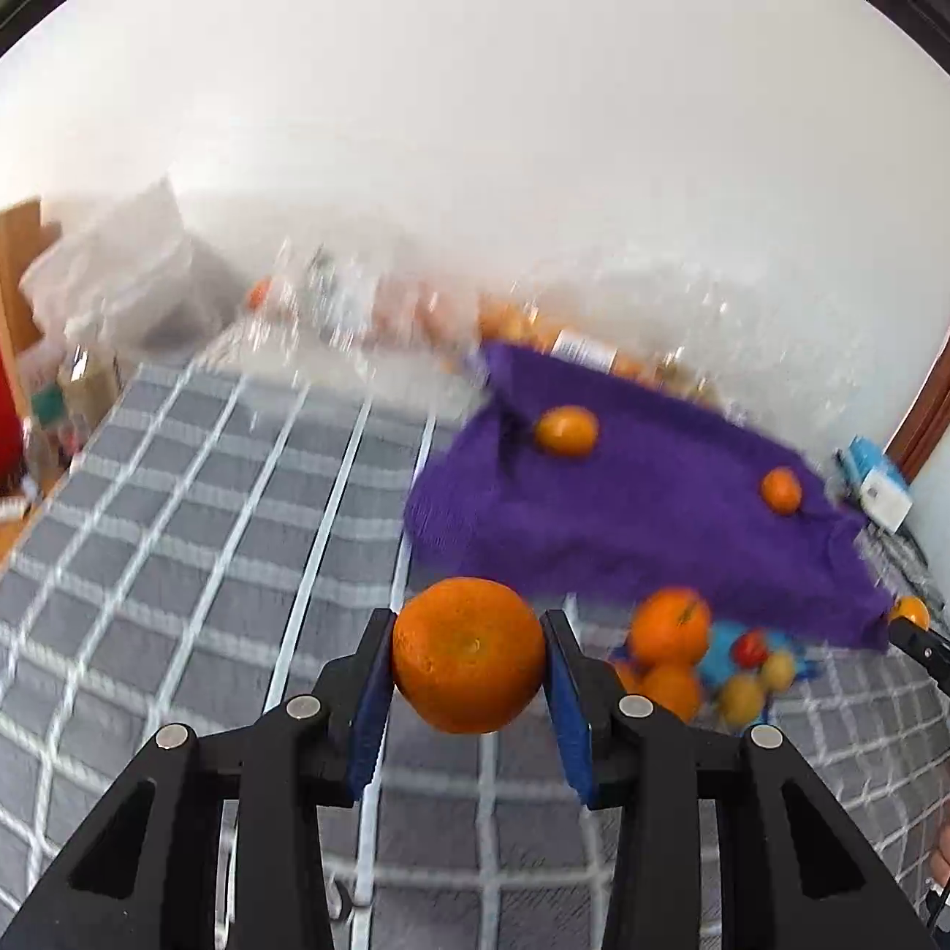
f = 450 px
> Dragging the mouse pointer from the large orange seen at (468, 644) to the oval orange fruit seen at (781, 489) in this image, which way would it move, right or left?
[A] right [B] left
[A] right
> Which way does the large orange seen at (468, 644) slide in the picture if it's pulled away from the oval orange fruit seen at (781, 489), left or right?
[A] right [B] left
[B] left
> Reading the picture as a north-up map, is the large orange seen at (468, 644) further south than the oval orange fruit seen at (781, 489)?
[A] no [B] yes
[B] yes
> Suppose a depth-based mist overlay is applied to the picture. Which of the large orange seen at (468, 644) or the oval orange fruit seen at (781, 489) would be hidden more by the mist?
[A] the large orange [B] the oval orange fruit
[B] the oval orange fruit
